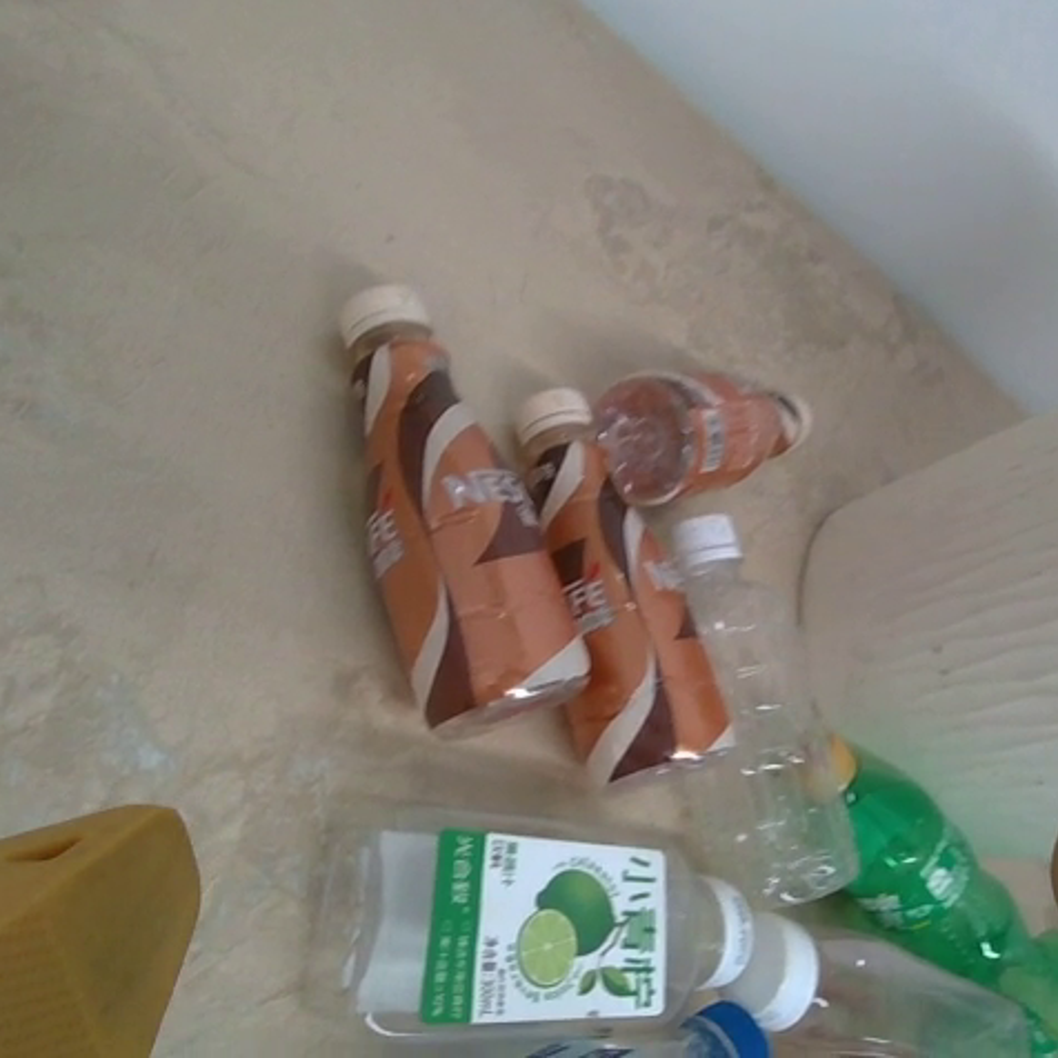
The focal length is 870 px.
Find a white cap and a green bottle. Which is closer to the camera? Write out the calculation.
White cap: at (779, 985), depth ≈ 31.8 cm
Green bottle: at (921, 892), depth ≈ 39.0 cm
Compare the depths: 31.8 < 39.0
Closer: white cap
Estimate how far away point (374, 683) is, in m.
0.302
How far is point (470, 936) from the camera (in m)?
0.253
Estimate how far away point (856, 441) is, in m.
0.590
